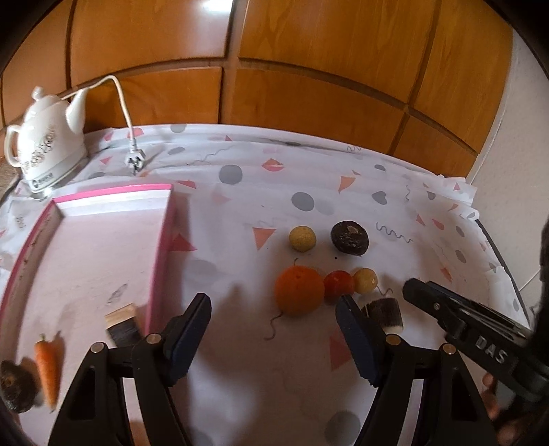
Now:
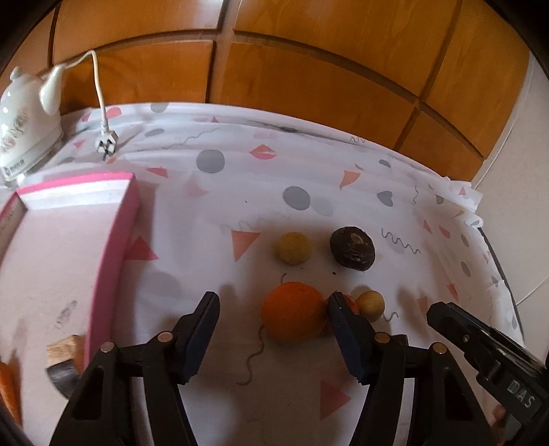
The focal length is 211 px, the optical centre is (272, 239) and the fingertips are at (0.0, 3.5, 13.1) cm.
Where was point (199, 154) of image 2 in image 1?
[221, 169]
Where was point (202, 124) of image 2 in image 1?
[217, 143]
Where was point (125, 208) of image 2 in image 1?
[169, 212]
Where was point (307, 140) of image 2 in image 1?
[309, 152]
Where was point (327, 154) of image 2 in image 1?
[327, 164]
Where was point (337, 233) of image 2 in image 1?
[336, 226]
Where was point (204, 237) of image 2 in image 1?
[232, 233]
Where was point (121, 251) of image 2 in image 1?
[167, 245]
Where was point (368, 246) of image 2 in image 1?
[362, 234]
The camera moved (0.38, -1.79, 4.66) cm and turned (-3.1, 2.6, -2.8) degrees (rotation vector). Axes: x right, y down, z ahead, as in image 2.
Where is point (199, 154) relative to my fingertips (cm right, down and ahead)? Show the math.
Match in image 1: (221, 169)
Lens distortion: too large to triangulate
Depth by eye ≈ 19.8 cm
Right of the camera ≈ -7.5 cm
Down from the camera ≈ -8.8 cm
Offset = (right, down, depth) - fingertips = (-7.5, -8.8, 19.8) - (0.0, 3.5, 13.1) = (-7.5, -12.3, 6.7) cm
If I closed now, would that point be between the fingertips? no
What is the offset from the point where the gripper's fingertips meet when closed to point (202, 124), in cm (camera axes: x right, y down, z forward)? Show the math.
Match in image 1: (217, 143)
Lens distortion: too large to triangulate
Depth by eye ≈ 26.6 cm
Right of the camera ≈ -10.3 cm
Down from the camera ≈ -16.9 cm
Offset = (right, down, depth) - fingertips = (-10.3, -16.9, 26.6) - (0.0, 3.5, 13.1) = (-10.3, -20.4, 13.5) cm
If I closed now, would that point be between the fingertips? no
